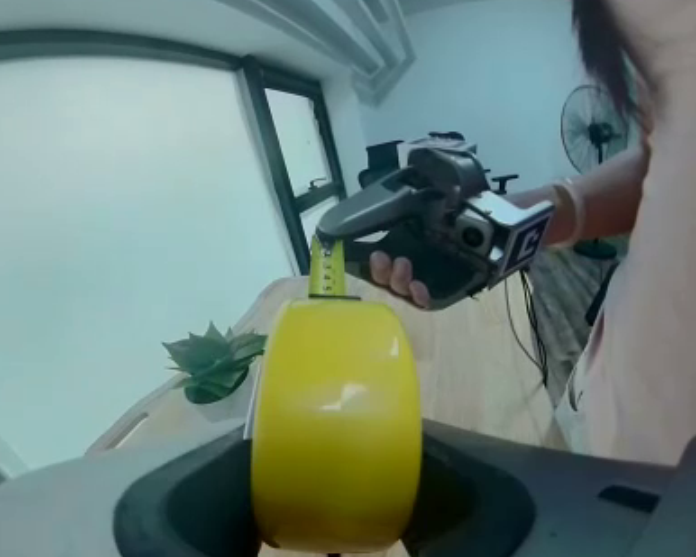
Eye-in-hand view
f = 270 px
Prompt: Camera distance of the point at (514, 314)?
A. 0.513m
B. 0.831m
Response: A.

Prompt: i need the depth for the point at (345, 177)
A. 2.159m
B. 0.998m
Response: A.

Prompt: When you look at this picture and think about how far things are from the camera, which would you say is nearer, the point at (119, 116) or the point at (563, 265)?
A. the point at (119, 116)
B. the point at (563, 265)
Response: A.

Prompt: Given 2m, is the point at (202, 240) nearer the camera than that?
A. No
B. Yes
Response: B.

Prompt: Could you estimate how far the point at (94, 110) is from the camera?
A. 0.287m
B. 0.565m
Response: B.

Prompt: What is the distance between the point at (514, 314) and the point at (202, 240), measured point to point?
A. 1.078m
B. 0.721m
Response: A.

Prompt: camera to the point at (415, 100) distance pls
A. 4.000m
B. 2.452m
Response: B.

